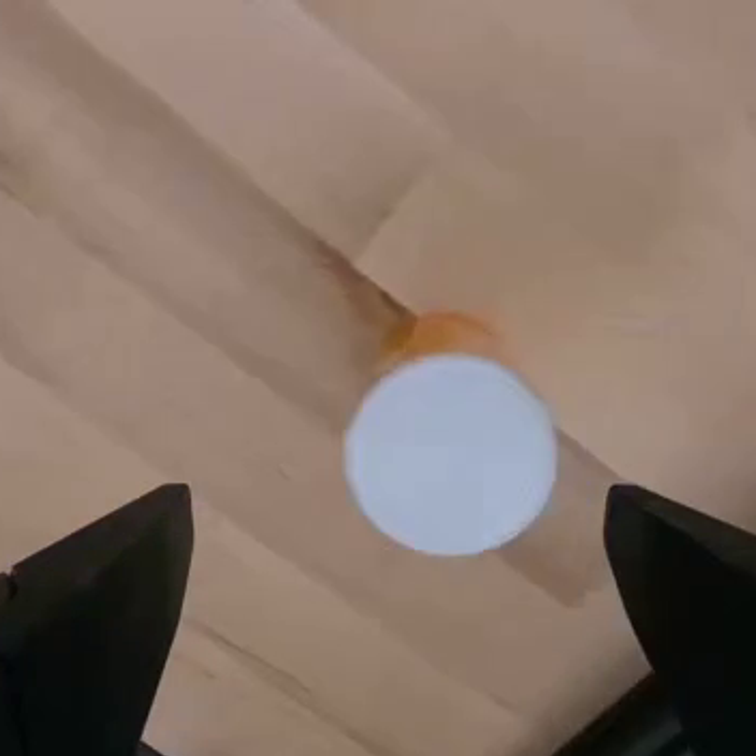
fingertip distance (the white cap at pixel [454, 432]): 4.0 centimeters
